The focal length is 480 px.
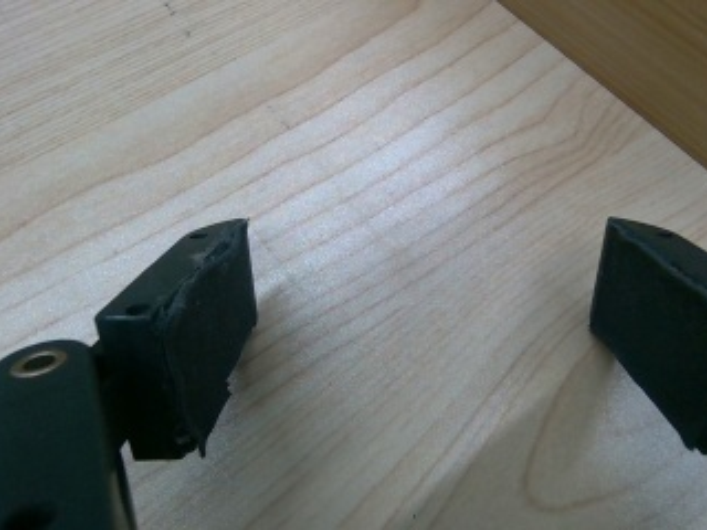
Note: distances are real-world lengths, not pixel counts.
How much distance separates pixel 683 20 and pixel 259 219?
0.341ft

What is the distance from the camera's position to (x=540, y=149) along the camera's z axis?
11.8 centimetres

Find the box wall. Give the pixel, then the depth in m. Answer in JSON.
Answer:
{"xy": [699, 100], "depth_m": 0.104}

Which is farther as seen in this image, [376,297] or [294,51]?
[294,51]

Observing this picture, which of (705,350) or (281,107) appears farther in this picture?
(281,107)

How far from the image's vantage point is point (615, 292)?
3.22 inches

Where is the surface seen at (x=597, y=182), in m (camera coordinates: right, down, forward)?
(0.060, -0.020, 0.113)

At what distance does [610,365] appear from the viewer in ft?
0.310

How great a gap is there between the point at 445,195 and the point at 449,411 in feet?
0.165

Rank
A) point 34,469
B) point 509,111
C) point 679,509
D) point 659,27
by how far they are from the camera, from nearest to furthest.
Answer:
point 34,469
point 679,509
point 659,27
point 509,111

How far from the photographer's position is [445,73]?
0.428 ft

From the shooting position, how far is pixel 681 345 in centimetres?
6.6

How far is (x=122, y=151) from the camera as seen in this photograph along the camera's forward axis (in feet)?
0.411

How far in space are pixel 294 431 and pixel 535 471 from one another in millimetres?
46

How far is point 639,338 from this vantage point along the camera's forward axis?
7.6cm

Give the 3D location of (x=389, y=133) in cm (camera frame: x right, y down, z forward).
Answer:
(1.0, -3.4, 12.3)

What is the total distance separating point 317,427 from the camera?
3.70 inches

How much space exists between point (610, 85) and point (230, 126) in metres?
0.101
